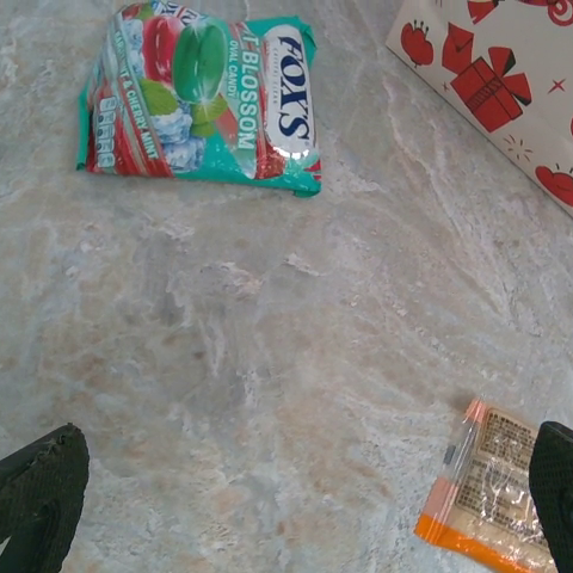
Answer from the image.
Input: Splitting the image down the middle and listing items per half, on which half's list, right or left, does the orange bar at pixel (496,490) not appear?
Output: Left
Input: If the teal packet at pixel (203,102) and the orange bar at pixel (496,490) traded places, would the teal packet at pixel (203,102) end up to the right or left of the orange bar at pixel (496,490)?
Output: Right
